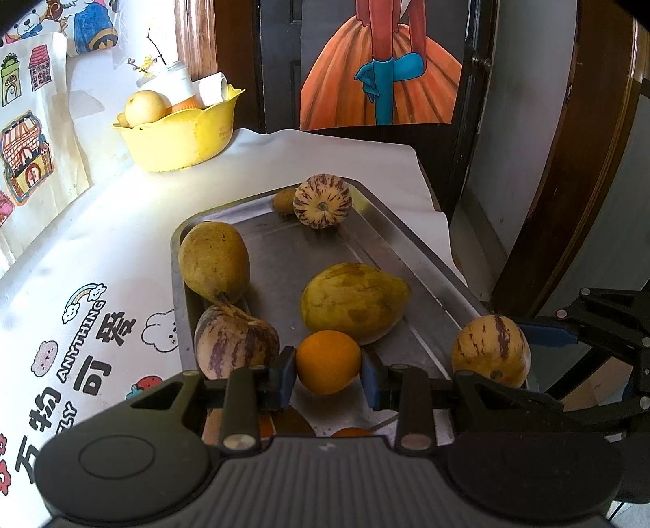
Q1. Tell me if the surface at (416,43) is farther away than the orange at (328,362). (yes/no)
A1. Yes

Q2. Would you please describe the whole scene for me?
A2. A metal tray holding several yellow-brown and purple-striped fruits, along with an orange one, sits on a white printed covering, with black gripper parts in the foreground. Behind it are a yellow basket with items in it and a picture of a figure in an orange skirt and blue gloves. Colourful illustrations hang on the left, and a dark wooden door frame stands on the right.

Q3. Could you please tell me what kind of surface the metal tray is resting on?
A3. The tray rests on a white covering printed with small cartoon drawings and dark characters.

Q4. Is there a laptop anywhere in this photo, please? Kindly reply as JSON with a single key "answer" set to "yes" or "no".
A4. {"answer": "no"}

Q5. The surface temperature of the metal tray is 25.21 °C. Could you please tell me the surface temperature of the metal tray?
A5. 25.21 °C

